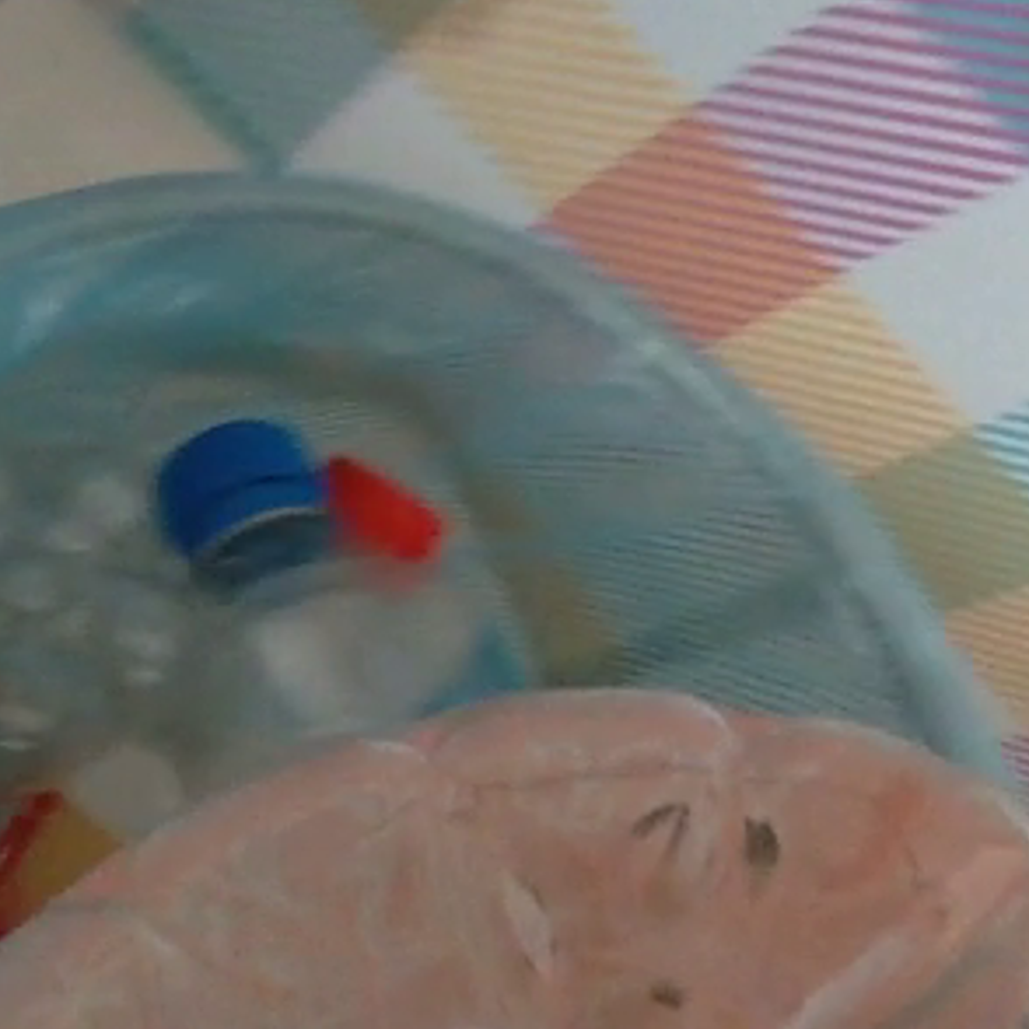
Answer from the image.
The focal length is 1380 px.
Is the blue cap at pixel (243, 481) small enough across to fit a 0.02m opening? no
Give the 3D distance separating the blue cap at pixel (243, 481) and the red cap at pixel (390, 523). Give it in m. 0.037m
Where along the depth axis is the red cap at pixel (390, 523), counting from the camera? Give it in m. 0.280m
